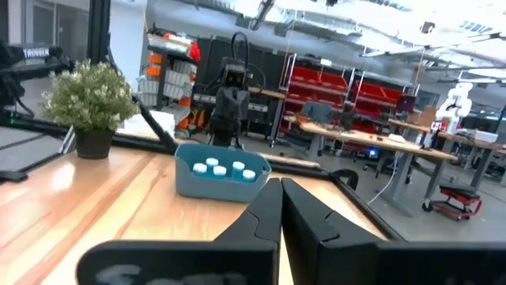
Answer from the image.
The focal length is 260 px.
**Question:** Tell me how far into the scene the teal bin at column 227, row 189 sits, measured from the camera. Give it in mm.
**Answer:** 519 mm

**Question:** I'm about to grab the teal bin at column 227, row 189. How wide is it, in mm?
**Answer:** 184 mm

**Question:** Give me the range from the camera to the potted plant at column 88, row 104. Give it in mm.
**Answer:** 526 mm

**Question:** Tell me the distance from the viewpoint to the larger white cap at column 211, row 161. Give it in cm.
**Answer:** 56.7 cm

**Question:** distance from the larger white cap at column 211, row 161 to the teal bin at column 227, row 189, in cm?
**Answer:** 8.2 cm

